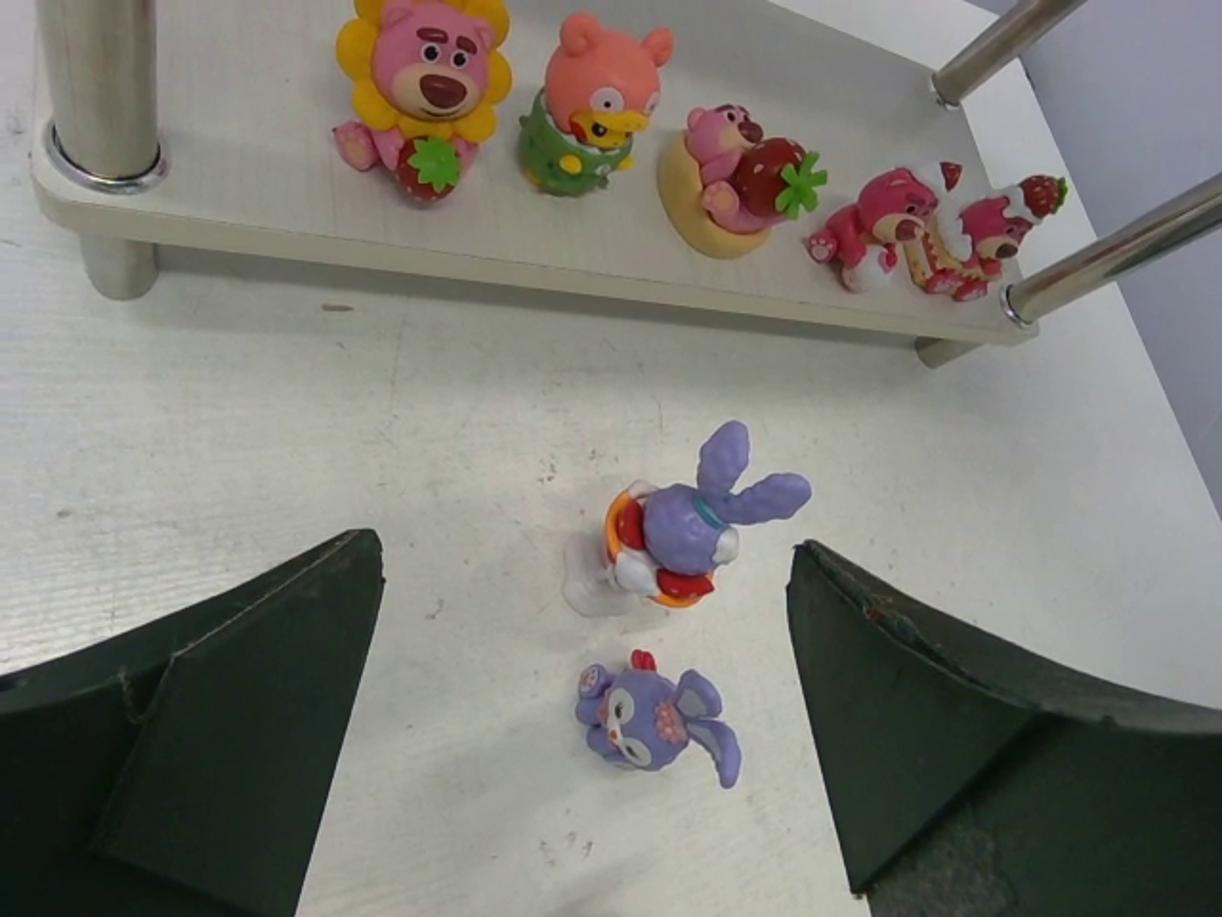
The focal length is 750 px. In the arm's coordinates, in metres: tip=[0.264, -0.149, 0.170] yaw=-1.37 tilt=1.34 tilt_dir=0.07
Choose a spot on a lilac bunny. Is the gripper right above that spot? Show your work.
Lilac bunny: pixel (690, 520)
Spot straight below the gripper: (387, 660)
Offset right in the image ≈ 0.082 m
Offset up in the image ≈ 0.048 m
Image right, in the arm's axes = (cos(yaw), sin(yaw)) = (cos(-1.37), sin(-1.37)) = (0.199, -0.980)
Image up, in the arm's axes = (-sin(yaw), cos(yaw)) = (0.980, 0.199)
Move = offset right × image right + offset up × image up = 0.082 × (0.199, -0.980) + 0.048 × (0.980, 0.199) = (0.063, -0.071) m
Goal = tip + move = (0.264, -0.149) + (0.063, -0.071) = (0.327, -0.220) m
Distance to move = √(0.063² + (-0.071)²) = 0.095 m
Lined up (within 0.02 m)? 0.095 ≥ 0.02, so no
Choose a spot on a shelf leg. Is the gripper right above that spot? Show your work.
Shelf leg: pixel (100, 42)
Spot straight below the gripper: (387, 660)
Offset right in the image ≈ -0.114 m
Offset up in the image ≈ 0.116 m
Image right, in the arm's axes = (cos(yaw), sin(yaw)) = (cos(-1.37), sin(-1.37)) = (0.199, -0.980)
Image up, in the arm's axes = (-sin(yaw), cos(yaw)) = (0.980, 0.199)
Move = offset right × image right + offset up × image up = -0.114 × (0.199, -0.980) + 0.116 × (0.980, 0.199) = (0.091, 0.135) m
Goal = tip + move = (0.264, -0.149) + (0.091, 0.135) = (0.355, -0.014) m
Distance to move = √(0.091² + 0.135²) = 0.163 m
Lined up (within 0.02 m)? 0.163 ≥ 0.02, so no
